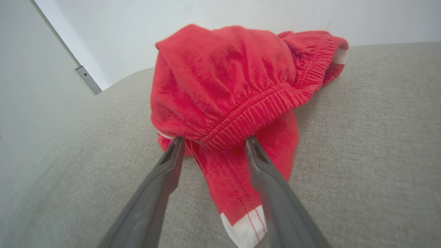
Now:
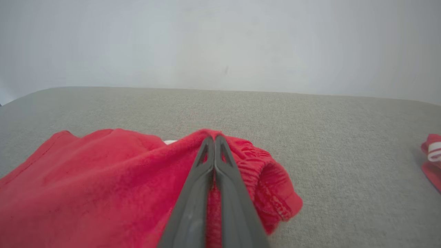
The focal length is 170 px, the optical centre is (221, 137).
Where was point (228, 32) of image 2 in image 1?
out of view
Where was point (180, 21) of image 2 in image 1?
out of view
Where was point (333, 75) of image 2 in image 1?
out of view
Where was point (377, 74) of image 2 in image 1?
out of view
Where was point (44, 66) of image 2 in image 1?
[141, 51]
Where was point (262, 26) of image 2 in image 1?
out of view
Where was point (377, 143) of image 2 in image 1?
out of view
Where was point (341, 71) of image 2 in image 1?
out of view
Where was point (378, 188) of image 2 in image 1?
out of view
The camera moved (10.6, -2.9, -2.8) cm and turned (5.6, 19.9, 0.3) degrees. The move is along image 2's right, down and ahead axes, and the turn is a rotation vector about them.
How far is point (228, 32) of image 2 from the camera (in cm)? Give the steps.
Match in image 1: out of view, so can't triangulate
Estimated depth ~ 45.6 cm
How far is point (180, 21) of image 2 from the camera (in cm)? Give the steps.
Match in image 1: out of view, so can't triangulate
Estimated depth ~ 46.4 cm
